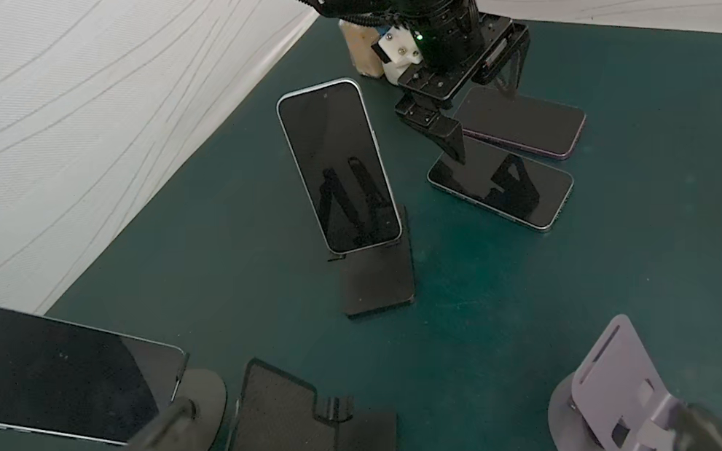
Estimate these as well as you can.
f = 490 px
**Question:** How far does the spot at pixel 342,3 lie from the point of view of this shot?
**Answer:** 392 mm

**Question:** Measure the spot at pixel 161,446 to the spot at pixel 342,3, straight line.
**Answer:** 363 mm

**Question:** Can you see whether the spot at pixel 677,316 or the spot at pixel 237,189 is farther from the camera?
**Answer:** the spot at pixel 237,189

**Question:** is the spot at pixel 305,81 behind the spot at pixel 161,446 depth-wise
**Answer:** yep

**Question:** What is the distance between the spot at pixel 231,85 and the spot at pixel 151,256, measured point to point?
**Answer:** 268 mm

